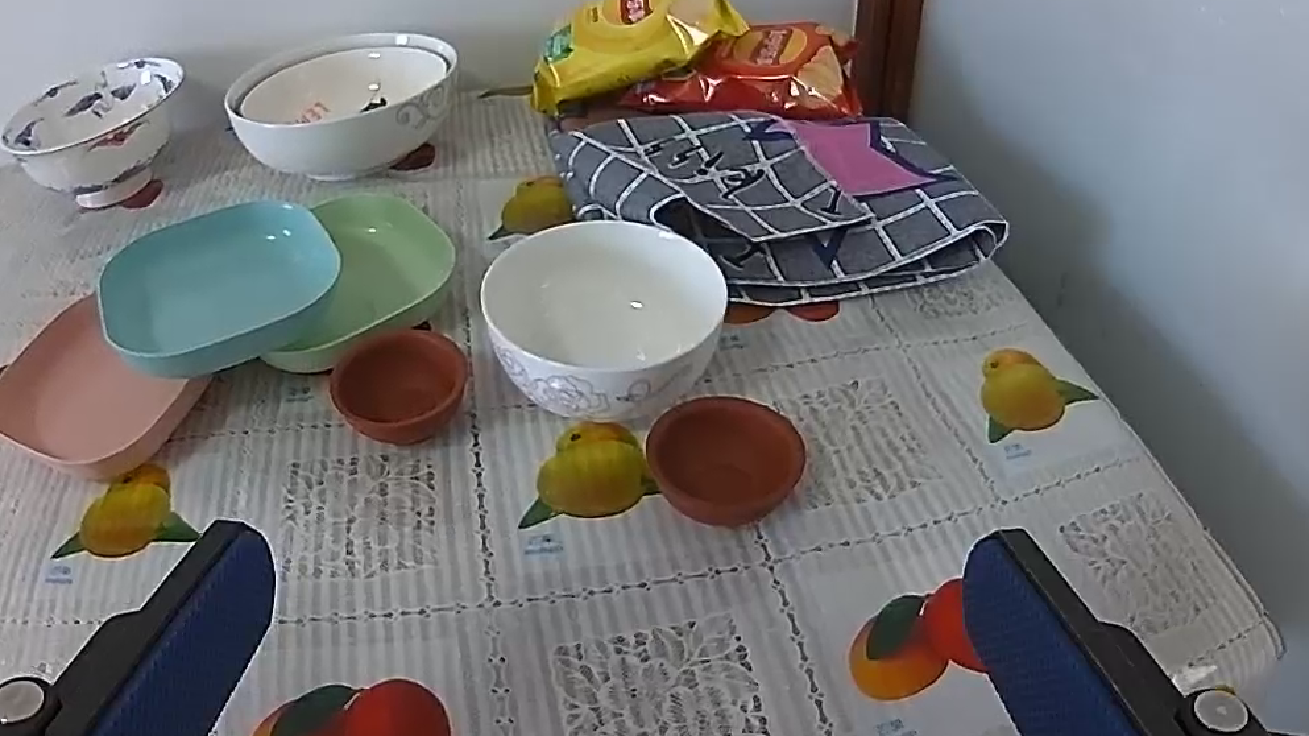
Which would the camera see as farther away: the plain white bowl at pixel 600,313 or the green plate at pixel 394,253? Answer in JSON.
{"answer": "green plate"}
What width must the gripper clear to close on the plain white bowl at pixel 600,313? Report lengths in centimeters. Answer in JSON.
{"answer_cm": 11.7}
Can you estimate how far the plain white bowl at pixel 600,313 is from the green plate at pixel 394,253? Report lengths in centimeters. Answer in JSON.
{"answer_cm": 16.6}
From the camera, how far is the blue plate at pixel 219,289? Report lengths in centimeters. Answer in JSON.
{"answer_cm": 44.8}
